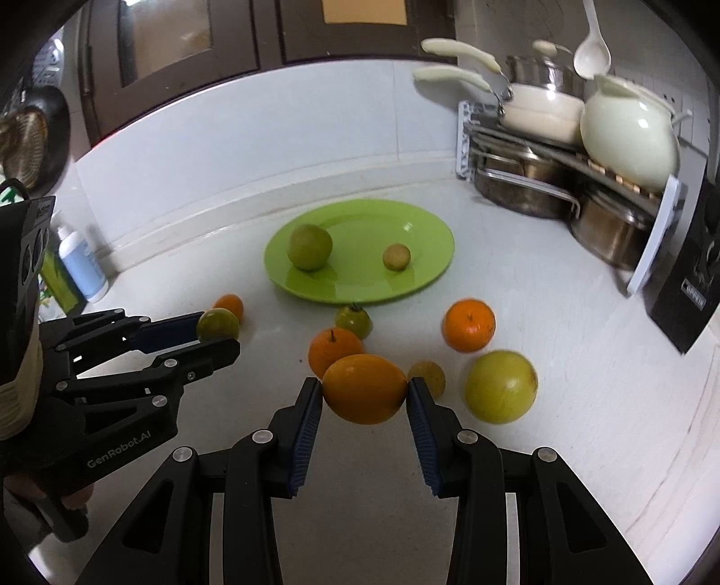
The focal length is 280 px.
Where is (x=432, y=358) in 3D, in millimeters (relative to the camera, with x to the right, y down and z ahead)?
(54, 39, 211)

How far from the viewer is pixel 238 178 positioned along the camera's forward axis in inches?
15.40

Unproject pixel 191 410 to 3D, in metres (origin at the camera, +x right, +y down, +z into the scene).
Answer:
(-0.145, 0.084, 0.187)

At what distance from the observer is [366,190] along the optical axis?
46.8 cm

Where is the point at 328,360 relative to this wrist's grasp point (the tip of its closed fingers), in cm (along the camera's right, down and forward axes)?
(-2.5, -0.2, 5.4)

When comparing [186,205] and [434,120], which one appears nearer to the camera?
[186,205]

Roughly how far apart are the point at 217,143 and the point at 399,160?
1.062 ft

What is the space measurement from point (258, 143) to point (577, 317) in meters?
0.497

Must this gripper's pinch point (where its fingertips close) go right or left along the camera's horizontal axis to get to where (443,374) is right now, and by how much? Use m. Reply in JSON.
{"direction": "right", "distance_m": 0.053}

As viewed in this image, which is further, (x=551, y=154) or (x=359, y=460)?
(x=551, y=154)

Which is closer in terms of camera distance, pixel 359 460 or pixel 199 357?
pixel 199 357

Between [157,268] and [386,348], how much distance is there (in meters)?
0.397

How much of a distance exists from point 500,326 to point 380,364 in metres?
0.163

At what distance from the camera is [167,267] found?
1.173 feet

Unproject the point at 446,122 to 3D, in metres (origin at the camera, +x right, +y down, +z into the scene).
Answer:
(0.159, -0.359, 0.430)

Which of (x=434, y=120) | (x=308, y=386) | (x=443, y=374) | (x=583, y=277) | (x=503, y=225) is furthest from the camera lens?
(x=434, y=120)

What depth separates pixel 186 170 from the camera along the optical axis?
344 mm

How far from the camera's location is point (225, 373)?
21.3 centimetres

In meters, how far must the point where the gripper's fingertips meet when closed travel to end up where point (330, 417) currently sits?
0.070

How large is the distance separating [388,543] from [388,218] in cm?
35.8

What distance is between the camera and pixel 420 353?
216 millimetres

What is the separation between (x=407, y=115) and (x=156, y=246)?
509mm

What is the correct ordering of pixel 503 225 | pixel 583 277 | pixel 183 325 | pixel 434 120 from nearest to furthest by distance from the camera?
pixel 183 325
pixel 583 277
pixel 503 225
pixel 434 120

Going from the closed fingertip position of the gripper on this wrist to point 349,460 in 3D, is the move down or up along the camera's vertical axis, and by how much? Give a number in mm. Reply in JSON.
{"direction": "down", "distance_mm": 61}

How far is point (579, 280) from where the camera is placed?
26.4 cm

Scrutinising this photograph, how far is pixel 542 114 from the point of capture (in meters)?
0.267

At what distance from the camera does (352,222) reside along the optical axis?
36.8 centimetres
